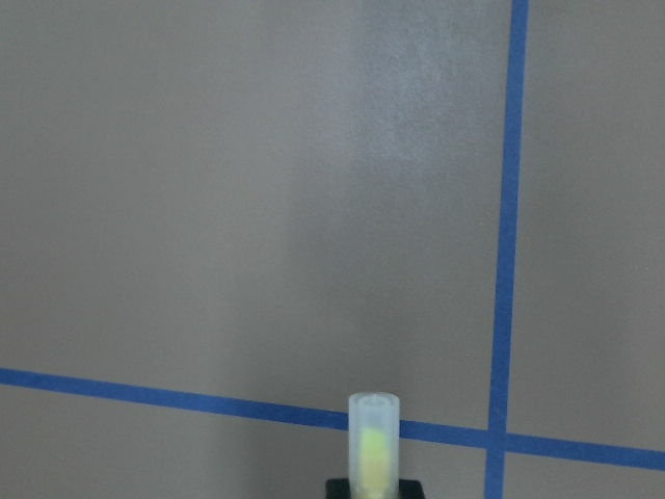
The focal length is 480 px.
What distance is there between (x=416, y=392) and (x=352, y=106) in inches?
7.04

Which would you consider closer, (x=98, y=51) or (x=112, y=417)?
(x=112, y=417)

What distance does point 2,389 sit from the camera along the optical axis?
307mm

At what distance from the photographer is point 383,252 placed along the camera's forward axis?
0.952 ft

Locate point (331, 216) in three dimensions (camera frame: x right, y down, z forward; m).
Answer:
(0.000, -0.019, 0.297)

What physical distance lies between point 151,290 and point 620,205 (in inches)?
11.34

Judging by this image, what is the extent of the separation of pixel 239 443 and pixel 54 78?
0.906ft

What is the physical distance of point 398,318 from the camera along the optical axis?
28.4 cm

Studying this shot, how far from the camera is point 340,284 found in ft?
0.953

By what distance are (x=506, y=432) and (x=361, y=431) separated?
5.95 inches

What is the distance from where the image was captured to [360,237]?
0.961ft

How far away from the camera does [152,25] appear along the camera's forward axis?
1.081 ft

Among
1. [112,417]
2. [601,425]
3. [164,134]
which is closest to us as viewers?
[601,425]

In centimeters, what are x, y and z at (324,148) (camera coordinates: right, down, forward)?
(-0.5, -6.3, 30.3)

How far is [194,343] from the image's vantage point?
296 millimetres

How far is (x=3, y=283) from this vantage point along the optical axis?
31.7 cm

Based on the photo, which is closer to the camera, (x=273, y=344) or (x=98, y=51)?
(x=273, y=344)

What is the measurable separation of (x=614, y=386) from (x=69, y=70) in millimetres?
400

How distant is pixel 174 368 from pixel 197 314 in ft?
0.118

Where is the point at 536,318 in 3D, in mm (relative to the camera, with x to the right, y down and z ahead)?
(117, 41, 275)

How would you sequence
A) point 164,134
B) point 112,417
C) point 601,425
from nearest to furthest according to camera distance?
point 601,425, point 112,417, point 164,134

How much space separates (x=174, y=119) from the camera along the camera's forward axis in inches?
12.52
